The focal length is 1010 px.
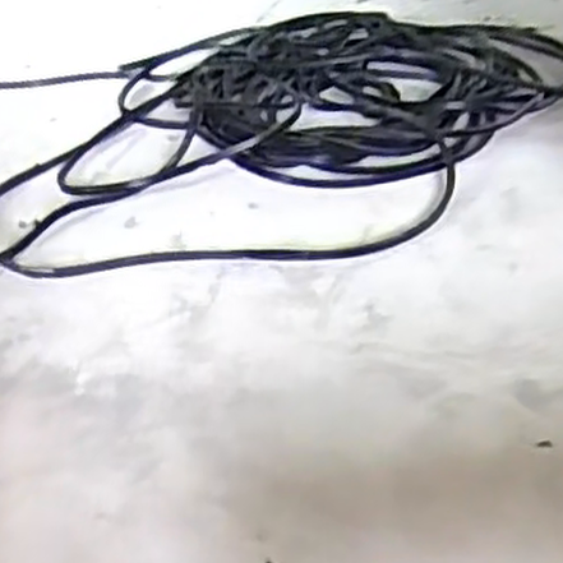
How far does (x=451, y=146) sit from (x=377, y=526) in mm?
525

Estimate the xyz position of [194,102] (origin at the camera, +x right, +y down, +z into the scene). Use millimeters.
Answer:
(-102, -210, 1184)

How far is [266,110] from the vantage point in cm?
119.1

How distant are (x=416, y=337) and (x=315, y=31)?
0.614 metres

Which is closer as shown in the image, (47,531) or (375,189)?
(47,531)

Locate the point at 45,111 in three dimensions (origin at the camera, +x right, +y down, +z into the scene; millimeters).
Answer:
(-296, -213, 1250)

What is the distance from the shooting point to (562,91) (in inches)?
46.15

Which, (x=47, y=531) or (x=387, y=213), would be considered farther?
(x=387, y=213)

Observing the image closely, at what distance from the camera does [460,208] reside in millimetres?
1002

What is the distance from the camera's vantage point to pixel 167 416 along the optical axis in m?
0.773

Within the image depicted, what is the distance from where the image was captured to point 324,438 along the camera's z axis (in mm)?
739

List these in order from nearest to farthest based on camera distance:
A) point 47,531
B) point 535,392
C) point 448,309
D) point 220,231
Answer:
point 47,531 → point 535,392 → point 448,309 → point 220,231

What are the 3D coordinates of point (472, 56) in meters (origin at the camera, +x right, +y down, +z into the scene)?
(0.231, -0.272, 1.241)

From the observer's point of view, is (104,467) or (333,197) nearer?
(104,467)

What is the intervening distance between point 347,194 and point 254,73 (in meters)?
0.260

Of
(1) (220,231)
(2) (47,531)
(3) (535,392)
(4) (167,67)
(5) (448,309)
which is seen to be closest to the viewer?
(2) (47,531)

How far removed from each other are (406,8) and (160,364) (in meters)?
0.911

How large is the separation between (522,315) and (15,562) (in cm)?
44.7

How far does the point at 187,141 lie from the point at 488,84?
1.135 ft

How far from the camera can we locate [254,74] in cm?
123.5

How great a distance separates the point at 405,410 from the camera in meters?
0.765

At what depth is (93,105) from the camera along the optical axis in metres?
1.255

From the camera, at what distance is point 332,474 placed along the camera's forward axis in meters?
0.704
